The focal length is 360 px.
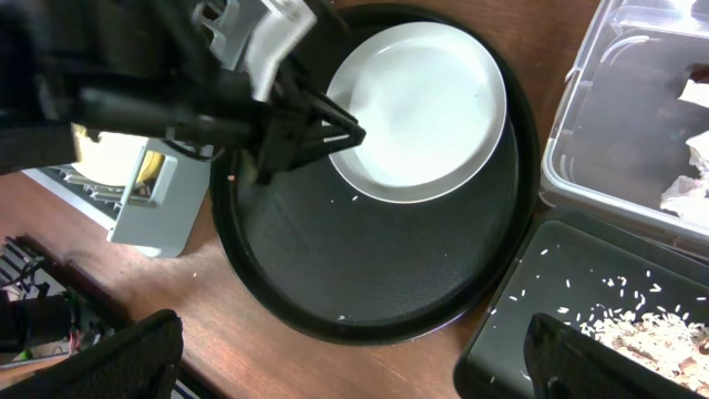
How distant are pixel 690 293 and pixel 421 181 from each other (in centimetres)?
23.9

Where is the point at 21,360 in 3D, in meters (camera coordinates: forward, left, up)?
(0.498, 0.460, -0.226)

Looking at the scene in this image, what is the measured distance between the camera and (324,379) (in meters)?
0.390

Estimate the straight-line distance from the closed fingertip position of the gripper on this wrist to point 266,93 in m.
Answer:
0.194

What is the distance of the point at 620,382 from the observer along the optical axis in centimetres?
6.2

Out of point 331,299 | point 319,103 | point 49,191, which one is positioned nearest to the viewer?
point 319,103

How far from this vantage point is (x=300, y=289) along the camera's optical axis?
0.407 meters

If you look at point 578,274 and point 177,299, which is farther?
point 177,299

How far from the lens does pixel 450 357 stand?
0.349 meters

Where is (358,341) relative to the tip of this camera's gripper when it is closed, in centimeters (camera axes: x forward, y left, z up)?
(27.0, -0.7, -11.1)

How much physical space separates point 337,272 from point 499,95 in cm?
24.3

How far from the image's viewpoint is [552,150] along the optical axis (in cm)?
25.0

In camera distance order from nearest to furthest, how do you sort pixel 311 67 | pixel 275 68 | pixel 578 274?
pixel 275 68 < pixel 578 274 < pixel 311 67

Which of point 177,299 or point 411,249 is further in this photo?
point 177,299

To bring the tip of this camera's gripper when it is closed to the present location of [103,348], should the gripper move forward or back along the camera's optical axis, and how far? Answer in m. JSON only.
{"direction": "back", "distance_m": 0.025}

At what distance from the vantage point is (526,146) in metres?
0.335

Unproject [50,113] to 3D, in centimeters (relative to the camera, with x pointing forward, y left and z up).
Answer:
(18.8, 15.9, 4.5)

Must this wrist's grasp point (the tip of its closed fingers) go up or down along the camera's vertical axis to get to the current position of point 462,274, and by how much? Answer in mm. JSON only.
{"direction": "down", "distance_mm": 39}

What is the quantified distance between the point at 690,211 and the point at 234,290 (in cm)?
44.8

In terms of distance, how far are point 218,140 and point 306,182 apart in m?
0.175

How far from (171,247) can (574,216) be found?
0.449m

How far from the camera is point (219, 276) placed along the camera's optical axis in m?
0.448

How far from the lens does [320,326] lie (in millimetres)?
388

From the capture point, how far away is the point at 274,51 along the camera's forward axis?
23.1cm

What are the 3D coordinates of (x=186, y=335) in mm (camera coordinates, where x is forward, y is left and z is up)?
(455, 210, -174)

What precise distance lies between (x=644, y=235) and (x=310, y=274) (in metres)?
0.316

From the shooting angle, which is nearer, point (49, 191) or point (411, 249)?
point (411, 249)
